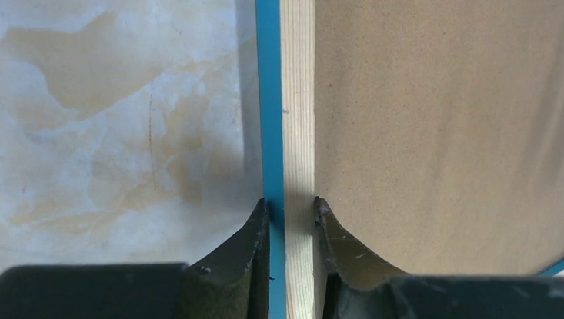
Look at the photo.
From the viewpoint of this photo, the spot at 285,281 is 6.1 in away.
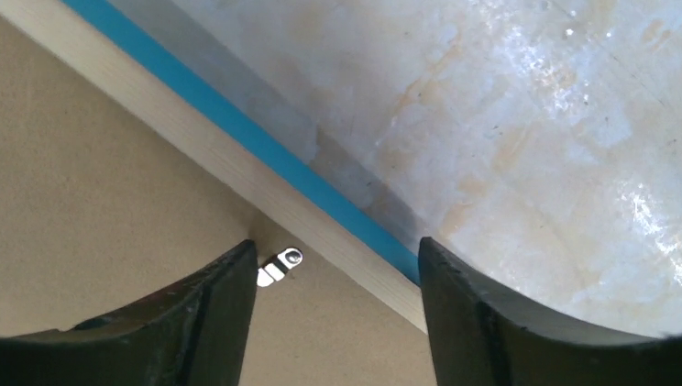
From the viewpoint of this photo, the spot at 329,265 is 6.2 in away.
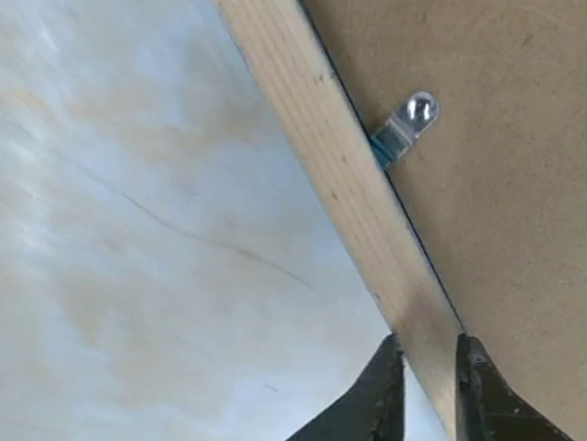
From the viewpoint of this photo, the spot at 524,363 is 6.5 in away.
